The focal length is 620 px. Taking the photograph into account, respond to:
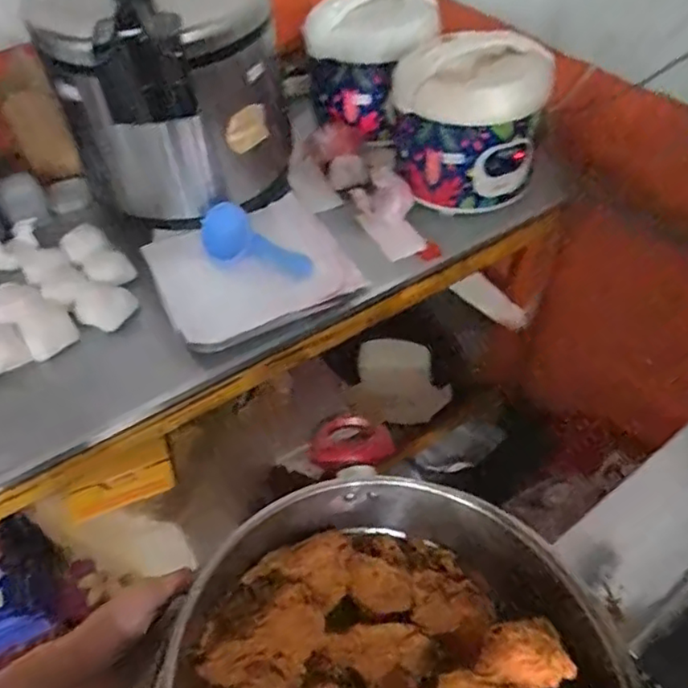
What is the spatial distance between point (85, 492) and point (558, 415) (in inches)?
42.16

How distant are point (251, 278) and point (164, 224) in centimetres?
19.2

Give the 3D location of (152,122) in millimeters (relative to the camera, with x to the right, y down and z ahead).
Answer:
(-287, -332, 923)

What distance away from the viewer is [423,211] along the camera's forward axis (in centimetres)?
110.1

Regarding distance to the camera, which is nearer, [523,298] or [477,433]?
[523,298]

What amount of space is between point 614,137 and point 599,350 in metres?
0.506

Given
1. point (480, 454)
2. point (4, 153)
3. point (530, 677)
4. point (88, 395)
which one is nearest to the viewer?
point (530, 677)

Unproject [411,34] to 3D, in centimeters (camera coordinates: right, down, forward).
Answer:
(12.7, -58.5, 116.3)

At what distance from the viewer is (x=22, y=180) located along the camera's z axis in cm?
112.0

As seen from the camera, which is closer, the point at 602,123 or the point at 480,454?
the point at 602,123

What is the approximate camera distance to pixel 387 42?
1172mm

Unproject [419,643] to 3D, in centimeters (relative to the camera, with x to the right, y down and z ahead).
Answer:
(6.1, 24.2, 49.8)

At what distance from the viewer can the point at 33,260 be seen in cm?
105.8

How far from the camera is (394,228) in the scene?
1123 mm

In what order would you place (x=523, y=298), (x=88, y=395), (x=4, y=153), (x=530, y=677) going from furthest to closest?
1. (x=523, y=298)
2. (x=4, y=153)
3. (x=88, y=395)
4. (x=530, y=677)

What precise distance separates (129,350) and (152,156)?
318 mm

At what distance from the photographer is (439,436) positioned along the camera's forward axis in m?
1.582

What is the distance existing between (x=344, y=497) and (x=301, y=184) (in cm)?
78.3

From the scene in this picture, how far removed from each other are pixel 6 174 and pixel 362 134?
650 mm

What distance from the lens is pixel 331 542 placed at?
564mm

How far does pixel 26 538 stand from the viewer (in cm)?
121.0

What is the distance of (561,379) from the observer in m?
1.503
